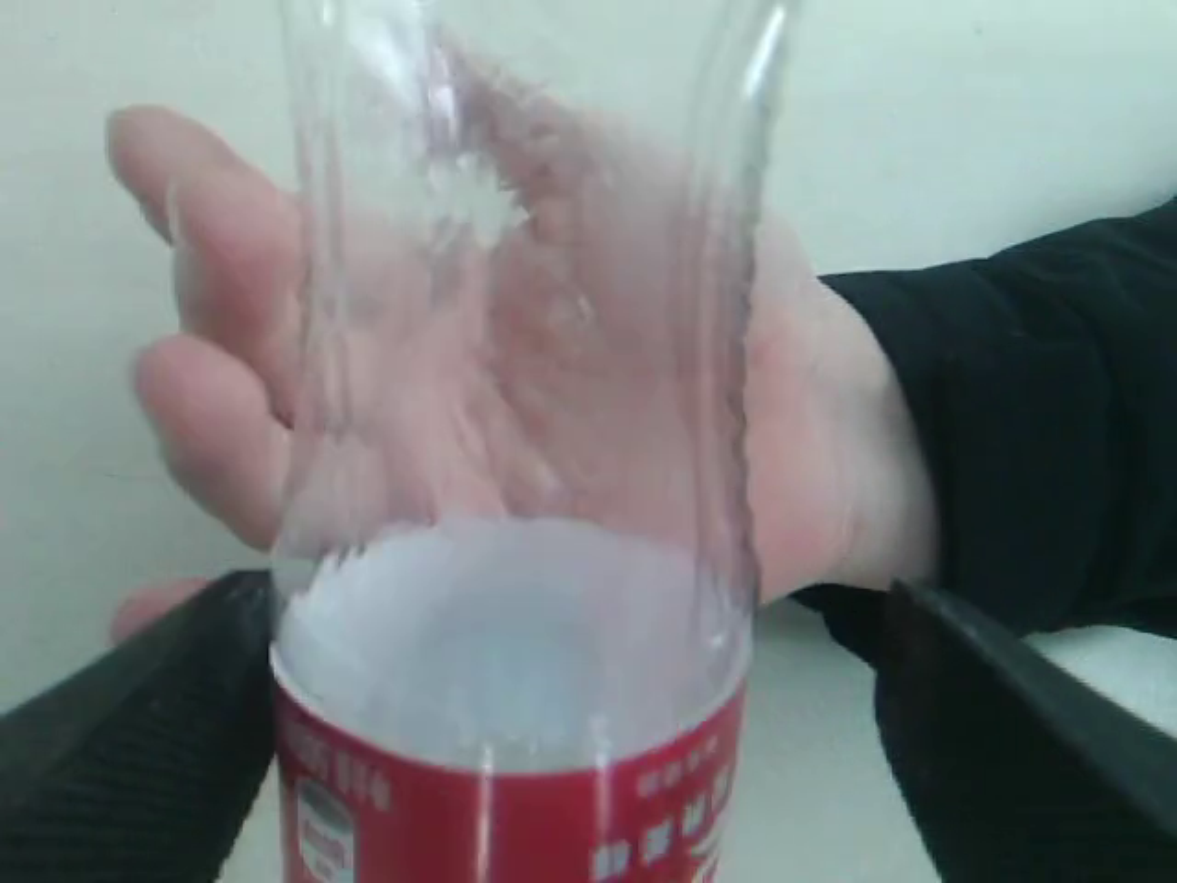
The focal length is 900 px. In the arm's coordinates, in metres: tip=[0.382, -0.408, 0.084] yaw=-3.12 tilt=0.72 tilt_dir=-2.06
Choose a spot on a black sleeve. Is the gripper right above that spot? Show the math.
Black sleeve: pixel (1032, 354)
Where the gripper would land: (413, 639)
Gap right in the picture ≈ 0.107 m
Gap up in the picture ≈ 0.058 m
Picture right, in the arm's axes = (cos(yaw), sin(yaw)) = (cos(-3.12), sin(-3.12)) = (-1.000, -0.022)
Picture up, in the arm's axes = (-sin(yaw), cos(yaw)) = (0.022, -1.000)
Move = gap right * picture right + gap up * picture up = 0.107 * (-1.000, -0.022) + 0.058 * (0.022, -1.000) = (-0.106, -0.060) m
Goal = tip + move = (0.382, -0.408) + (-0.106, -0.060) = (0.276, -0.468) m
Distance to move = sqrt((-0.106)^2 + (-0.060)^2) = 0.122 m
Lined up (within 0.02 m)? 0.122 >= 0.02, so no
